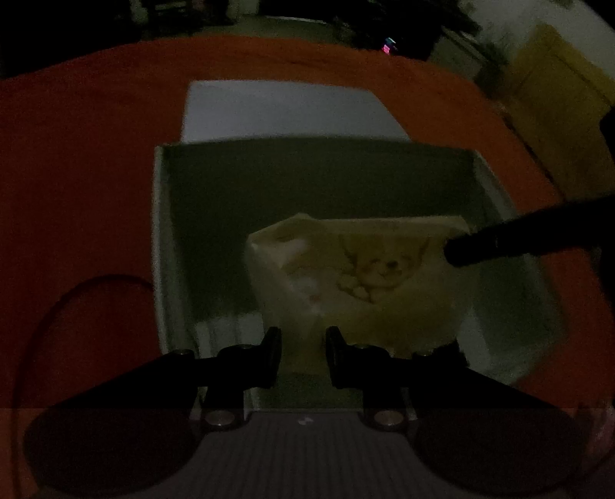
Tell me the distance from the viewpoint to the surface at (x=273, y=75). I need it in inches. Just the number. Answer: 19.5
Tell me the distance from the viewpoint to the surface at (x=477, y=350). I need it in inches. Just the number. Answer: 11.6
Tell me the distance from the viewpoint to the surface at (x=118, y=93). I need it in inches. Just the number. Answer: 14.8
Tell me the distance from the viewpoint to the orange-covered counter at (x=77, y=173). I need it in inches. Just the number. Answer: 11.1
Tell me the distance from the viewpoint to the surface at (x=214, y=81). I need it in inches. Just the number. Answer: 16.0
